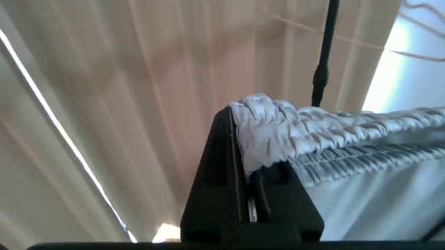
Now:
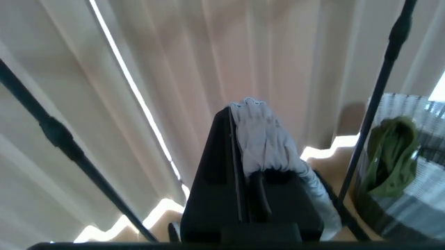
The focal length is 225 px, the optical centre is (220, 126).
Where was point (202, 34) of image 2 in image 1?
[141, 75]
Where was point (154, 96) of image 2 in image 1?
[89, 141]
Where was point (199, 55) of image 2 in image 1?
[139, 96]
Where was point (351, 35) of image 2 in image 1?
[286, 74]
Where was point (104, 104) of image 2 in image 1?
[26, 152]
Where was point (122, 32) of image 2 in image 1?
[46, 75]
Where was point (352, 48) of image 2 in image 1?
[289, 86]
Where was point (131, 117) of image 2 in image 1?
[61, 164]
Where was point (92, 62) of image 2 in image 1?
[8, 107]
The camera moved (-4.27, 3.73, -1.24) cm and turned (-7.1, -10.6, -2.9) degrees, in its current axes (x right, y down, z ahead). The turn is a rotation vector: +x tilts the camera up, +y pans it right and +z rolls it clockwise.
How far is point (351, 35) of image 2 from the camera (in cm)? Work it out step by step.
In image 1: (286, 74)
Lens distortion: small
With the camera's turn undone = (286, 74) rotated by (7.1, 10.6, 2.9) degrees = (342, 43)
Parallax in x = 342 − 351 = -9 px, too small to triangulate
Depth ≈ 77.8 cm
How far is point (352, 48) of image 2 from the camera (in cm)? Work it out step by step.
In image 1: (289, 86)
Lens distortion: small
With the camera's turn undone = (289, 86) rotated by (7.1, 10.6, 2.9) degrees = (344, 57)
Parallax in y = 57 − 48 = 9 px, too small to triangulate
Depth ≈ 81.9 cm
